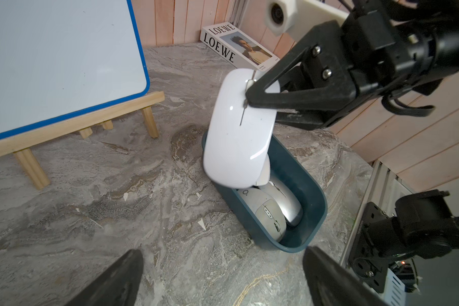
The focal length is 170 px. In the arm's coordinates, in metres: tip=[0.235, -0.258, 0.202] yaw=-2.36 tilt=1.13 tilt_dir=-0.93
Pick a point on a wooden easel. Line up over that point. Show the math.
Wooden easel: pixel (78, 123)
Spot straight below the gripper: (184, 277)
Gap right in the image ≈ -0.163 m
Gap up in the image ≈ 0.144 m
Image right, in the arm's axes = (cos(yaw), sin(yaw)) = (cos(-2.36), sin(-2.36)) = (-0.710, -0.704)
Image up, in the arm's axes = (-sin(yaw), cos(yaw)) = (0.704, -0.710)
Move = gap right × image right + gap up × image up = -0.163 × (-0.710, -0.704) + 0.144 × (0.704, -0.710) = (0.217, 0.013) m
Goal = tip + move = (0.235, -0.258) + (0.217, 0.013) = (0.452, -0.245) m
Distance to move = √(0.217² + 0.013²) = 0.217 m
Lined up before the move (within 0.02 m)? 0.217 ≥ 0.02, so no
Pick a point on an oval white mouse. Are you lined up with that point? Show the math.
Oval white mouse: pixel (264, 206)
Spot straight below the gripper: (184, 277)
Gap right in the image ≈ 0.118 m
Gap up in the image ≈ 0.096 m
Image right, in the arm's axes = (cos(yaw), sin(yaw)) = (cos(-2.36), sin(-2.36)) = (-0.710, -0.704)
Image up, in the arm's axes = (-sin(yaw), cos(yaw)) = (0.704, -0.710)
Move = gap right × image right + gap up × image up = 0.118 × (-0.710, -0.704) + 0.096 × (0.704, -0.710) = (-0.016, -0.151) m
Goal = tip + move = (0.235, -0.258) + (-0.016, -0.151) = (0.219, -0.409) m
Distance to move = √((-0.016)² + (-0.151)²) = 0.152 m
Lined up (within 0.02 m)? 0.152 ≥ 0.02, so no
